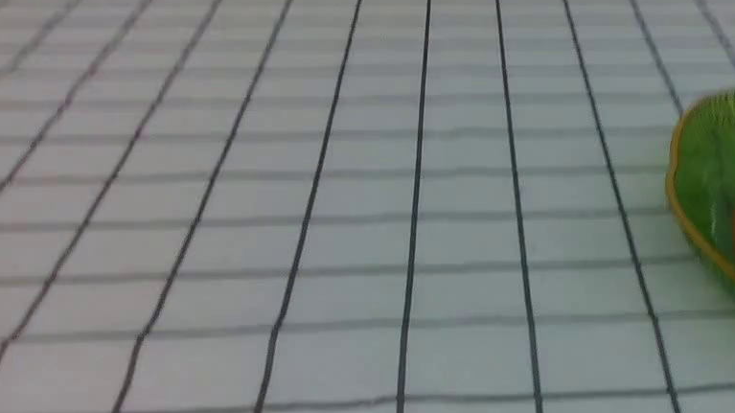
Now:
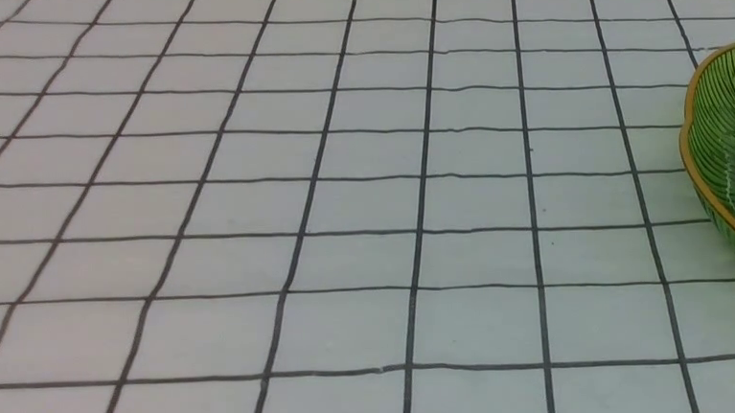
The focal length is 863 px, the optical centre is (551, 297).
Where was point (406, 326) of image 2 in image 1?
[398, 359]
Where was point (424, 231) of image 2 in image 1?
[415, 268]
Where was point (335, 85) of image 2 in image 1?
[328, 130]
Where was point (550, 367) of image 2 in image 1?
[541, 398]
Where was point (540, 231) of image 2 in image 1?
[530, 268]
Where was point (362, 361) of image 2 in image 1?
[354, 394]
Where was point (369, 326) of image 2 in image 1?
[360, 359]
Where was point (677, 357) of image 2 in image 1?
[666, 388]
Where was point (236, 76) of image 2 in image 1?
[230, 121]
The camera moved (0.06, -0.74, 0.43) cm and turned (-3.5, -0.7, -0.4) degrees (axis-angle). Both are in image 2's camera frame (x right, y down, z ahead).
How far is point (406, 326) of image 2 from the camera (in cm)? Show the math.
In image 1: (398, 359)
Lens distortion: small
With the camera's turn undone = (398, 359) rotated by (3.5, 0.7, 0.4) degrees = (409, 305)
Parallax in y = 305 − 326 = -21 px
Pixels from centre = 305 − 297 = 8 px
Depth = (focal length × move down − pixels from centre × move ahead) ÷ parallax = (863 × (-0.74) − 8 × 0.43) ÷ (-21) = (-638.62 − 3.44) ÷ (-21) = -642.06 ÷ (-21) = 30.6 cm
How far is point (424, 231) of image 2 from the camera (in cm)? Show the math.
In image 1: (415, 268)
Lens distortion: small
With the camera's turn undone = (415, 268) rotated by (3.5, 0.7, 0.4) degrees = (426, 214)
Parallax in y = 214 − 231 = -17 px
Pixels from centre = 214 − 297 = -83 px
Depth = (focal length × move down − pixels from centre × move ahead) ÷ parallax = (863 × (-0.74) − (-83) × 0.43) ÷ (-17) = (-638.62 − (-35.69)) ÷ (-17) = -602.93 ÷ (-17) = 35.5 cm
